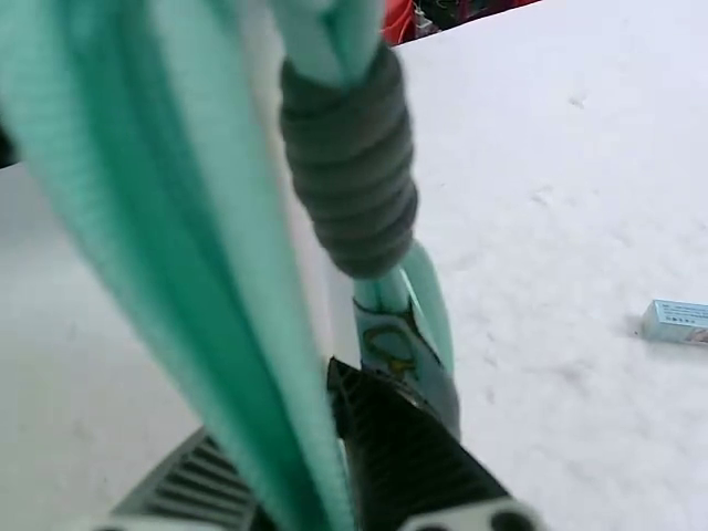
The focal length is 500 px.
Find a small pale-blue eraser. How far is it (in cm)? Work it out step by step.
Location: (675, 321)
Endpoints: (672, 343), (677, 302)
Span in the image = √((677 − 672)² + (343 − 302)²) = 41 px
Physical span ≈ 2.2 cm
Distance = focal length × physical span / span in the image = 500 × 2.2 / 41 = 26.8 cm
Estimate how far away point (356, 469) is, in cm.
8.9
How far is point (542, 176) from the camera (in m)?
0.354
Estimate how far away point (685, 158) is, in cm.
35.6
